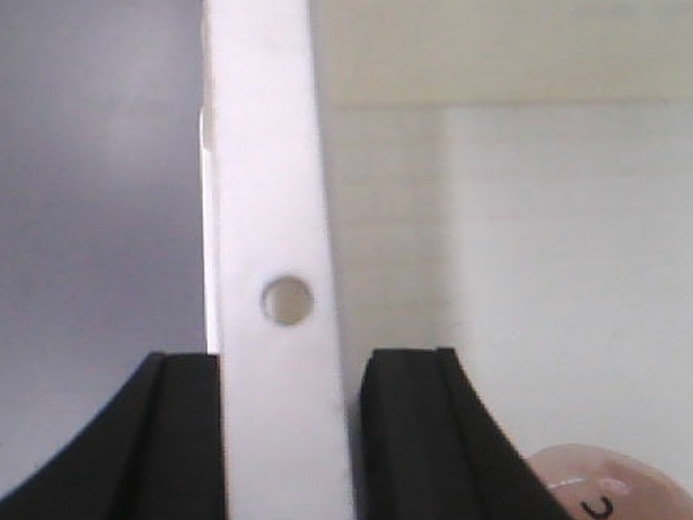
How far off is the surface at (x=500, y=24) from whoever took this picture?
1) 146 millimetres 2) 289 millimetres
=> 2) 289 millimetres
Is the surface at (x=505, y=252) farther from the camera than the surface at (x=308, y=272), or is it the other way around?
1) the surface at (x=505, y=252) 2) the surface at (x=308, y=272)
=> 1) the surface at (x=505, y=252)
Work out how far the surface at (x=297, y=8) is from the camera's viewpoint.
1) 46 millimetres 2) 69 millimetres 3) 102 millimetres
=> 3) 102 millimetres
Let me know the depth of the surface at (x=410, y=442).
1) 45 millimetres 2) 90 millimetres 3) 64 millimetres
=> 2) 90 millimetres
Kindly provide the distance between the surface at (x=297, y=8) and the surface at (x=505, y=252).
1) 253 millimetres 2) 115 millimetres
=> 1) 253 millimetres
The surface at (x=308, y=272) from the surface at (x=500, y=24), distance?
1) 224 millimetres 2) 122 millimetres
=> 1) 224 millimetres
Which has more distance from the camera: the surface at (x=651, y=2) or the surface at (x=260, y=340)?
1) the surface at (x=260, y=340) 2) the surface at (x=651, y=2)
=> 2) the surface at (x=651, y=2)
